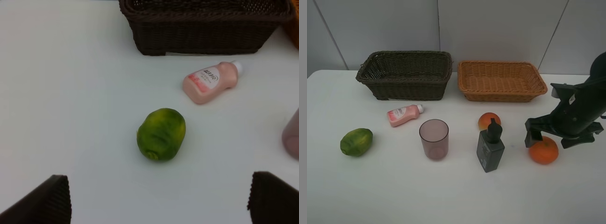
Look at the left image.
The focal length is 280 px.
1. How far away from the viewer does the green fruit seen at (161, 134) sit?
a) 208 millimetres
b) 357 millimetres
b) 357 millimetres
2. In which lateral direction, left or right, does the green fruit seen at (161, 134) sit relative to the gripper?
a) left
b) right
b) right
